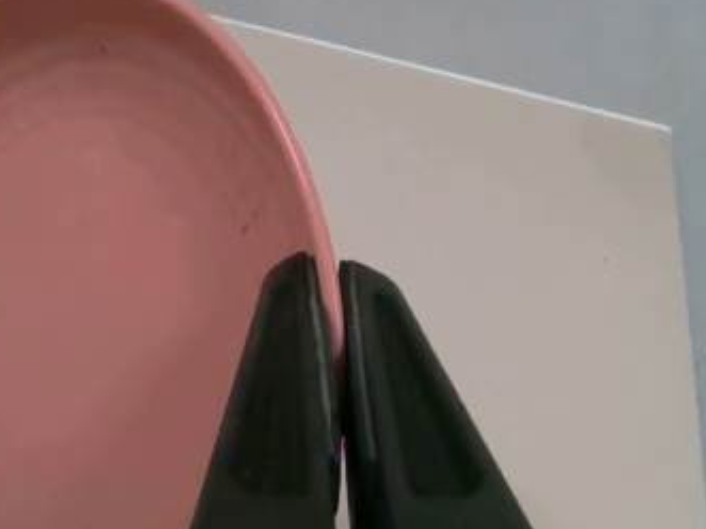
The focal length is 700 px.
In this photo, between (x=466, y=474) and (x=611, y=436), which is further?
(x=611, y=436)

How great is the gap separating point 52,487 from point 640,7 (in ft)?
2.101

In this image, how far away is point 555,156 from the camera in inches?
26.17

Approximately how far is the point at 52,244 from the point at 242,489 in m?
0.112

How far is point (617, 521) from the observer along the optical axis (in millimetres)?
411

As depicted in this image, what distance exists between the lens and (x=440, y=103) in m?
0.689

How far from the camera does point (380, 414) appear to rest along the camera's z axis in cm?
9.3

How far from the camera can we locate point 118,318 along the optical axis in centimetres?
15.8

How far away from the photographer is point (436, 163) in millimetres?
633

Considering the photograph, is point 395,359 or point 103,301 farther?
point 103,301

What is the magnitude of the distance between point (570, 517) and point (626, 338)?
0.172 metres

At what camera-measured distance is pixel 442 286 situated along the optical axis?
540mm

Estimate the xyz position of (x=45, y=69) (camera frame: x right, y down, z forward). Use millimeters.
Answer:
(-75, -47, 164)

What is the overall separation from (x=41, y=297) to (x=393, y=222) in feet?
1.401

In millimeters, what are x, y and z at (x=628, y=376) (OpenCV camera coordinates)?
(188, 78, 504)

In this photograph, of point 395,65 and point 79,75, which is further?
point 395,65

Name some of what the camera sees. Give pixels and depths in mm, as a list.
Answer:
- plate [24, 346]: 167 mm

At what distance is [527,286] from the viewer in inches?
21.93
